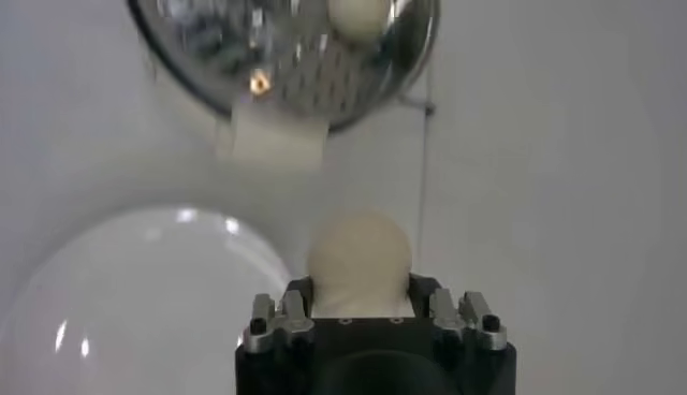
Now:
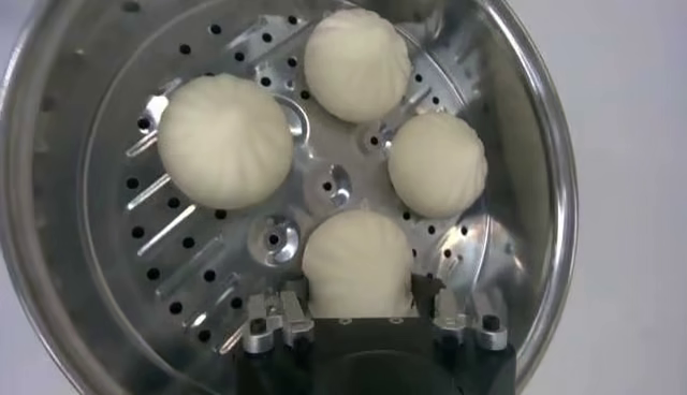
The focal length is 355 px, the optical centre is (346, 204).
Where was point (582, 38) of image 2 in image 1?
out of view
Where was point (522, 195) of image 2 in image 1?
[409, 28]
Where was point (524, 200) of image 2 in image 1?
[410, 30]
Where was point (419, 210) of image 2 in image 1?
[342, 24]
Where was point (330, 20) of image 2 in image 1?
out of view
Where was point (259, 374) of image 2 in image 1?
on the gripper
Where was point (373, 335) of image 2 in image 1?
on the gripper
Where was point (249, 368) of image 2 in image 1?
on the gripper
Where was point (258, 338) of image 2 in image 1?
on the gripper
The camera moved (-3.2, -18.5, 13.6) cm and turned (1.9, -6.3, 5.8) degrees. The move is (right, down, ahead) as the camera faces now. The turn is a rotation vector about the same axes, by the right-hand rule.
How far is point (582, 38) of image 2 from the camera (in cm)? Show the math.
Match in image 1: out of view, so can't triangulate
Estimated depth ~ 40.9 cm
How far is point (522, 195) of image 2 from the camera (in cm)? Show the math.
Match in image 1: (409, 28)
Lens distortion: small
Without the rotation = (409, 28) rotated by (-1.9, 6.3, -5.8) degrees = (431, 31)
Disparity in y = 31 - 195 = -164 px
Pixels from centre = 31 - 204 = -173 px
Depth = (focal length * move down - pixels from centre * move ahead) / disparity = (355 * (-18.5) - (-173) * 13.6) / (-164) = (-6567.5 - (-2352.8)) / (-164) = -4214.7 / (-164) = 25.7 cm
